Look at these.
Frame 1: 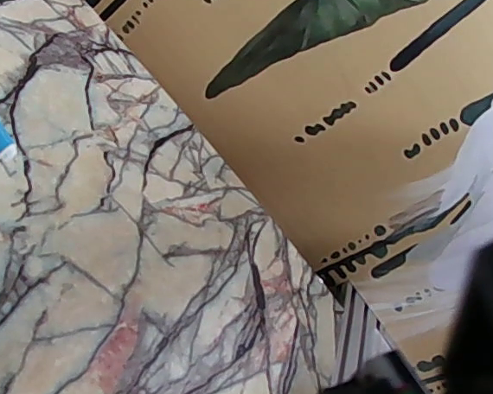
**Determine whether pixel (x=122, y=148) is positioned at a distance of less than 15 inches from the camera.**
No.

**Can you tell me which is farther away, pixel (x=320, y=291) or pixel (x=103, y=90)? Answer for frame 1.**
Pixel (x=320, y=291).

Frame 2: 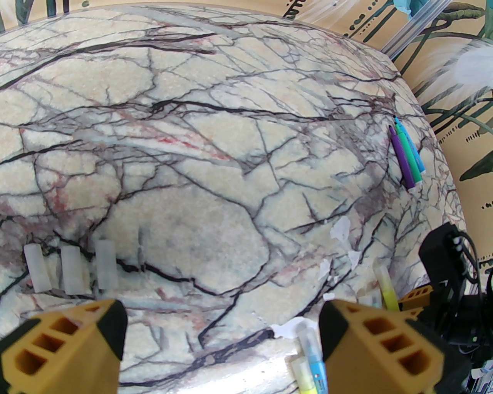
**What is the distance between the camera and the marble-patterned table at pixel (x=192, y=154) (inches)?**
8.9 inches.

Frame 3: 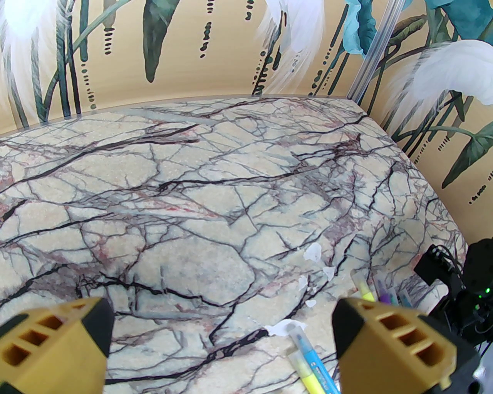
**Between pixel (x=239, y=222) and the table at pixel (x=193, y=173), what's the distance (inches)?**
4.0 inches.

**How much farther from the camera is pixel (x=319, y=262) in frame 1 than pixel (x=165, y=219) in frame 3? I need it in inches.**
15.9 inches.

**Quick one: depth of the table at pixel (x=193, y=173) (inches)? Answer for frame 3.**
14.8 inches.

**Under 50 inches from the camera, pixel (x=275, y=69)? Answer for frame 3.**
Yes.

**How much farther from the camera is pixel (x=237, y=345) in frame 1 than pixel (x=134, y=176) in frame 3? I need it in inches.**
4.7 inches.

